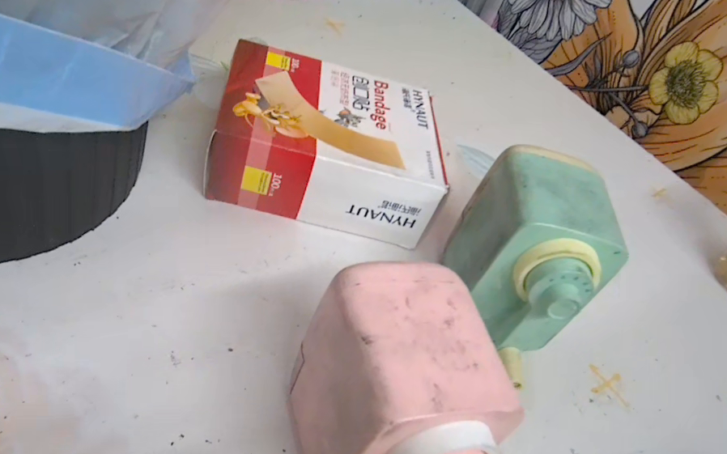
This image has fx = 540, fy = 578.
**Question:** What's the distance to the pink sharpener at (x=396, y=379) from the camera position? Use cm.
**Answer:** 17.1 centimetres

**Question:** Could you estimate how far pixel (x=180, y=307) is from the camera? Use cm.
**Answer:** 25.6 centimetres

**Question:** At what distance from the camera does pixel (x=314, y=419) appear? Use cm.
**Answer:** 20.9 centimetres

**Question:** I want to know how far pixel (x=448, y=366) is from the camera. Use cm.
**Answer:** 18.0 centimetres

